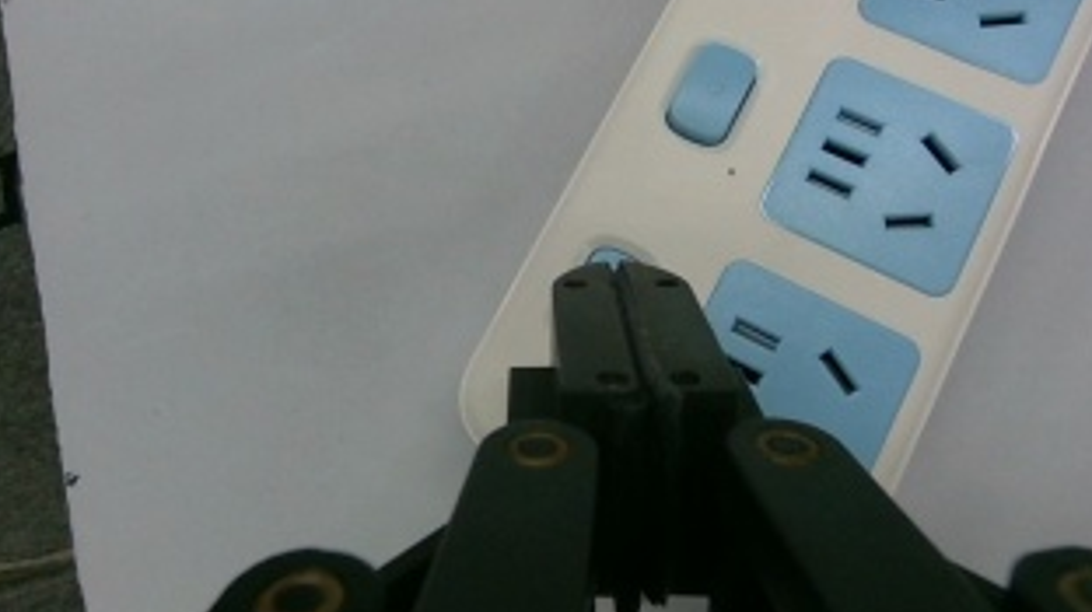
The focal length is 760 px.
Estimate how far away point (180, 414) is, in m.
0.16
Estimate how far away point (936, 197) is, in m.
0.13
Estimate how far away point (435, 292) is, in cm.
16.4
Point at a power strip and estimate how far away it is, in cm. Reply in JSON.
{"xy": [806, 166], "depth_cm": 13.1}
